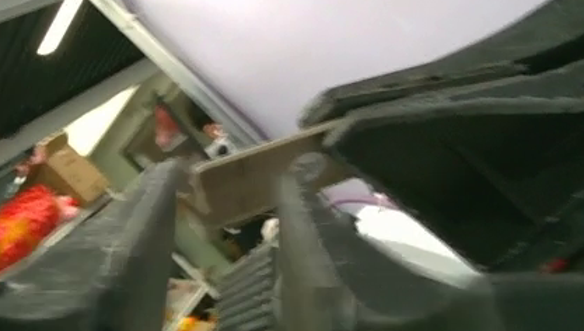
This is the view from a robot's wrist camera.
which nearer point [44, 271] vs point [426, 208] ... Point [44, 271].
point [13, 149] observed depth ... 412 cm.
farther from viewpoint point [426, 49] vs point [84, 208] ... Point [84, 208].
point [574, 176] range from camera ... 19 cm.
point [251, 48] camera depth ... 85 cm.
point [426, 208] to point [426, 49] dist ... 62 cm.
